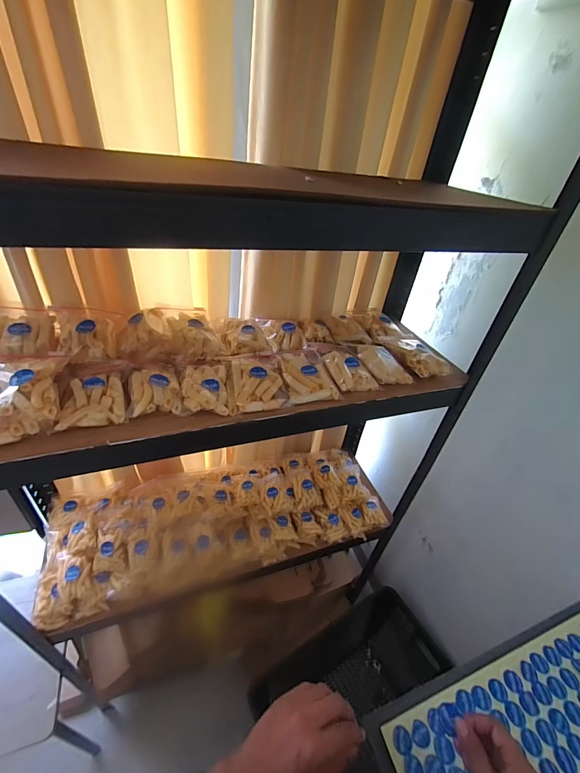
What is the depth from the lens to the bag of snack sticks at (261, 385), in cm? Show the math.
Opposite edges: (229, 387), (285, 388)
Physical size across the line of sight ≈ 9.4 cm
Size in the image = sqrt((285 - 229)^2 + (388 - 387)^2) = 56 px
Focal length ≈ 330 px
Distance = focal length * physical size / size in the image = 330 * 9.4 / 56 = 55.4 cm
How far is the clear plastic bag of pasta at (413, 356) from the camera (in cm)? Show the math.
Opposite edges: (383, 342), (450, 373)
Physical size across the line of sight ≈ 15.2 cm
Size in the image = sqrt((450 - 383)^2 + (373 - 342)^2) = 74 px
Distance = focal length * physical size / size in the image = 330 * 15.2 / 74 = 67.8 cm
